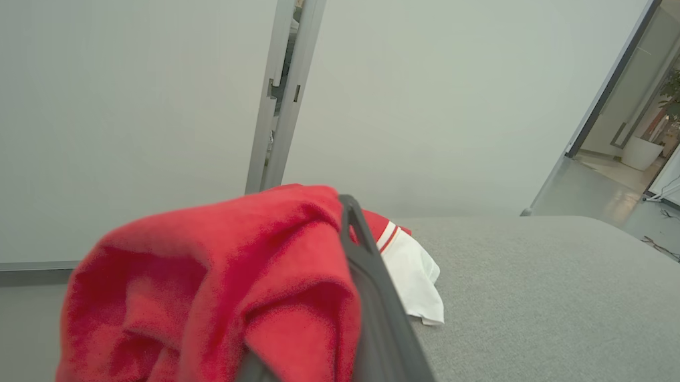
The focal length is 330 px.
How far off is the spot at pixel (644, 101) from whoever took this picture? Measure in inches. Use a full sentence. Measured from the camera, the spot at pixel (644, 101) is 135.4 inches away.
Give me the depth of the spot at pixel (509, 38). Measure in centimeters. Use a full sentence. The depth of the spot at pixel (509, 38) is 77.5 centimeters.
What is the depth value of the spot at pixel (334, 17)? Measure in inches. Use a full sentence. From the viewpoint of this photo, the spot at pixel (334, 17) is 23.4 inches away.
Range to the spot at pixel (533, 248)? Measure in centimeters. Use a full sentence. The z-distance from the camera to the spot at pixel (533, 248) is 59.3 centimeters.
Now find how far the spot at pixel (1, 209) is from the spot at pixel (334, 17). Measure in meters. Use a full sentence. A string stretched from the spot at pixel (334, 17) to the spot at pixel (1, 209) would measure 0.691 meters.
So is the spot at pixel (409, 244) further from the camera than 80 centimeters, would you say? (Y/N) N
